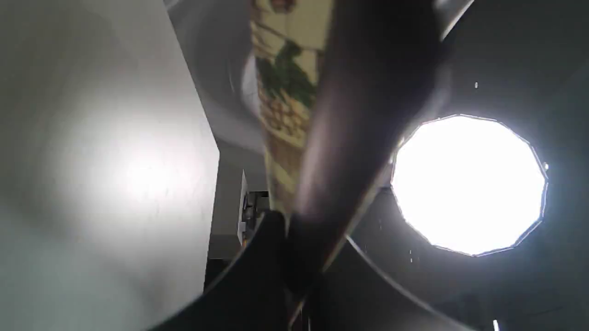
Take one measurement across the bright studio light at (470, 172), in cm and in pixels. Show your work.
Actual size ~ 85.3 cm
Edges: (455, 250), (482, 118)
Size in pixels = sqrt((482 - 455)**2 + (250 - 118)**2) = 135 px
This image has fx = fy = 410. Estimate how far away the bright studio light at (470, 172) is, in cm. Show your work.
Depth = focal length * actual size / size in pixels = 410 * 85.3 / 135 = 259.1 cm
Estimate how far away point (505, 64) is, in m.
3.51
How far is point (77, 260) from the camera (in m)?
0.28
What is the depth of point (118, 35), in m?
0.34
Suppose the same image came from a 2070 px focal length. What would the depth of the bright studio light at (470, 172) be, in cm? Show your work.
Depth = focal length * actual size / size in pixels = 2070 * 85.3 / 135 = 1307.9 cm
